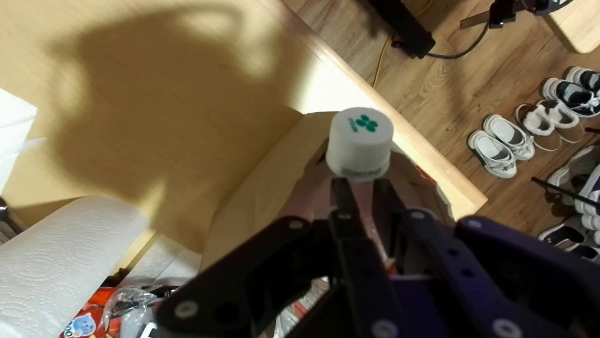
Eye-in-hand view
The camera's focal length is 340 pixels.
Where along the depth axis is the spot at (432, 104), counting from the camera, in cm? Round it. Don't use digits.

one hundred thirty-three centimetres

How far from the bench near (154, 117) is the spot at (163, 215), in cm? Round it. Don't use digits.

sixteen centimetres

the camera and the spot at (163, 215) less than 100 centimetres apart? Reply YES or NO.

YES

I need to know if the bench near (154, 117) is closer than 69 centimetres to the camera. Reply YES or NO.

YES

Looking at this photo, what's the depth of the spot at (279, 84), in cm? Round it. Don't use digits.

fifty-two centimetres

